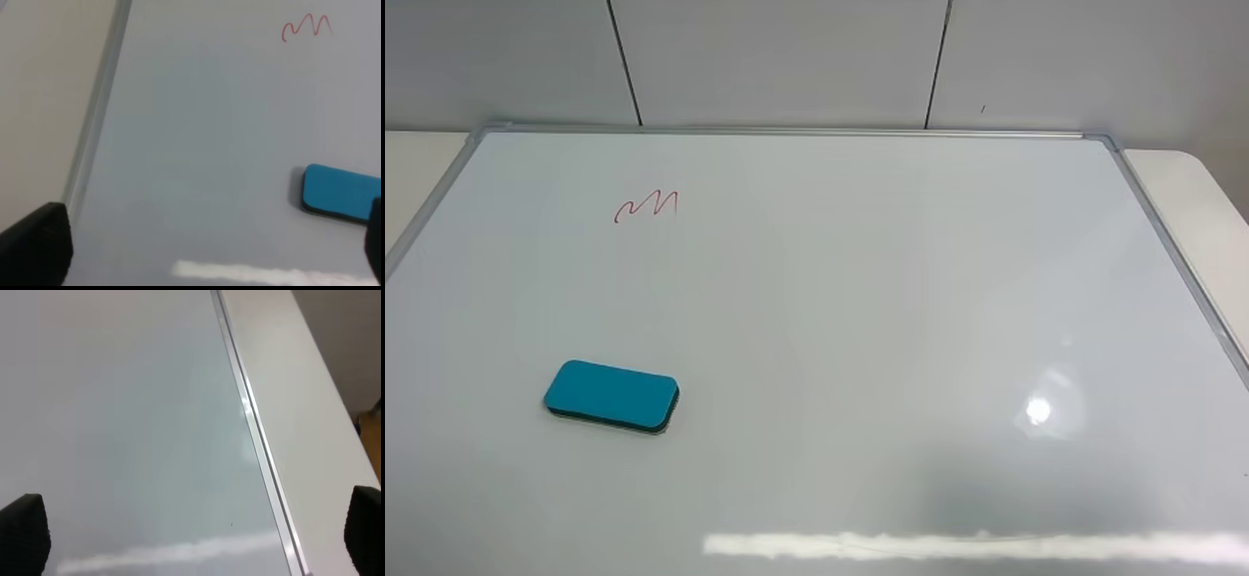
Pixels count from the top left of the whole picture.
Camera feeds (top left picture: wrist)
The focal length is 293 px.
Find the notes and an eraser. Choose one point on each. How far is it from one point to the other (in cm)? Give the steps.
Notes: at (306, 27), depth ≈ 46.3 cm
Eraser: at (342, 194), depth ≈ 35.2 cm
Difference in the image plane ≈ 23.7 cm
Depth difference = 46.3 - 35.2 = 11.1 cm
Total distance = sqrt(difference in the image plane^2 + depth difference^2) = sqrt(23.7^2 + 11.1^2) = 26.2 cm
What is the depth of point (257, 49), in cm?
44.5
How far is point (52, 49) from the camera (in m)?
0.43
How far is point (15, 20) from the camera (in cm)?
43.8
